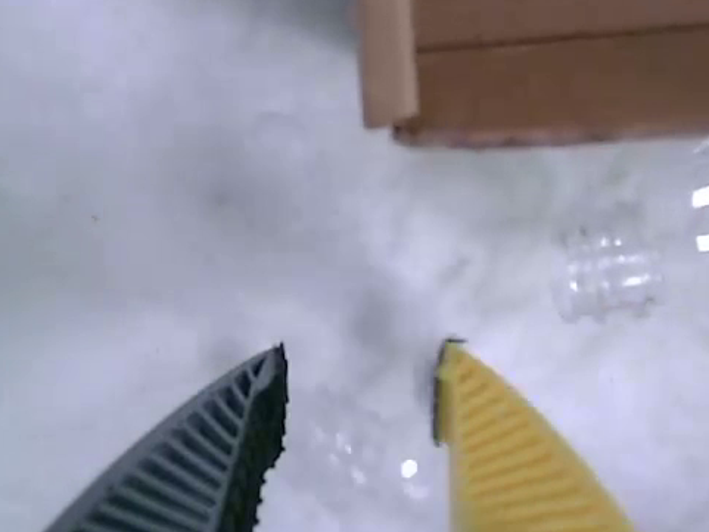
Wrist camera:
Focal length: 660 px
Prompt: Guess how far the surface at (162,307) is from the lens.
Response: 5.4 inches from the camera.

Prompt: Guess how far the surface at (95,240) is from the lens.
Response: 5.2 inches from the camera.

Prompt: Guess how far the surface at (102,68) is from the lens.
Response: 4.7 inches from the camera.

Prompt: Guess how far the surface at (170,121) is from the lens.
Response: 4.8 inches from the camera.

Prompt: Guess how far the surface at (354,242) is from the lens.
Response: 5.2 inches from the camera.

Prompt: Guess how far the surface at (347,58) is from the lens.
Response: 4.6 inches from the camera.

